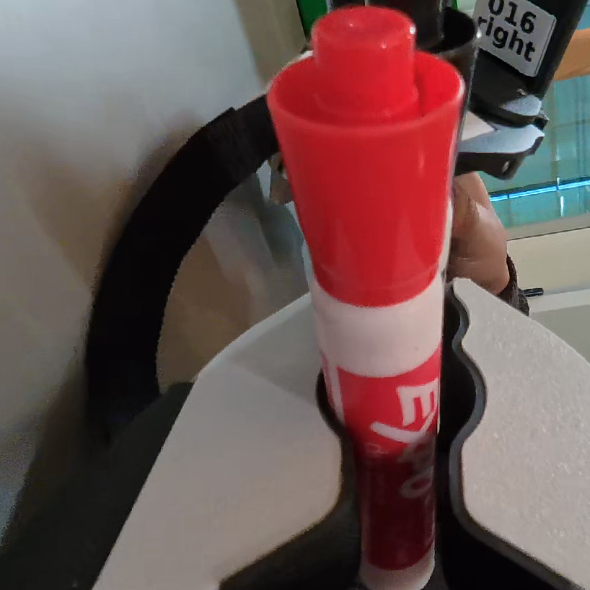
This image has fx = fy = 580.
Which is farther from the spot the photo was taken from, the spot at (x=239, y=30) or the spot at (x=146, y=86)?
A) the spot at (x=239, y=30)
B) the spot at (x=146, y=86)
=> A
How far back from the lens is the spot at (x=179, y=564)?
A) 13.6 centimetres
B) 6.9 centimetres
=> B
Tell me which of the spot at (x=9, y=424) and the spot at (x=451, y=37) sits nearer to the lens.
A) the spot at (x=451, y=37)
B) the spot at (x=9, y=424)
=> A
need distance the spot at (x=9, y=424) to the spot at (x=171, y=220)
A) 0.9 centimetres
B) 3.4 centimetres
C) 6.3 centimetres
D) 1.8 centimetres
=> C
What's the camera depth reading for the spot at (x=171, y=220)?
A) 10.2 centimetres
B) 4.2 centimetres
C) 15.9 centimetres
D) 6.6 centimetres
=> C
